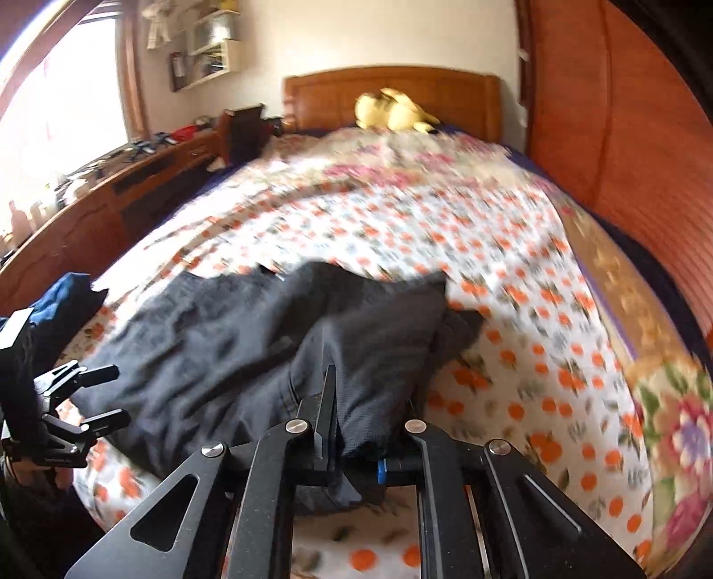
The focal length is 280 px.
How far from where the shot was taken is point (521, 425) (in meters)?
0.219

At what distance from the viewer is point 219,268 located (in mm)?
487

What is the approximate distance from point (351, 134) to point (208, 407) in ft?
4.882

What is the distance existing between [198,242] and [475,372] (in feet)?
2.047

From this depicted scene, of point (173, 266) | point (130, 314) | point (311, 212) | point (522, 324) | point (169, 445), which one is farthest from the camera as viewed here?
point (311, 212)

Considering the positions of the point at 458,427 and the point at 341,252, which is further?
the point at 341,252

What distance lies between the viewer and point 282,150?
1.313 meters

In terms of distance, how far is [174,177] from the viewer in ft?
4.244

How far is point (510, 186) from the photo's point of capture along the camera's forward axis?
0.651m

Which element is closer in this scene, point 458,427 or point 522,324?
point 458,427

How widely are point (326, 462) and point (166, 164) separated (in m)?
1.798

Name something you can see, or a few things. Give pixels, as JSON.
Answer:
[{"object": "wooden desk", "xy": [111, 196]}]

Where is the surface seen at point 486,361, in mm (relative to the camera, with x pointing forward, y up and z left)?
(287, -68, -151)

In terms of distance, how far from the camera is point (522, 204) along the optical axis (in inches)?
21.96

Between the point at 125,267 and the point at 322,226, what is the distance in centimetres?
54.0

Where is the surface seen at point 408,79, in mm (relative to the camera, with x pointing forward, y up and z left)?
(1227, 1350, -325)

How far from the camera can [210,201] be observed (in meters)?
0.837

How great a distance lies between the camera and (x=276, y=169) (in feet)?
3.526
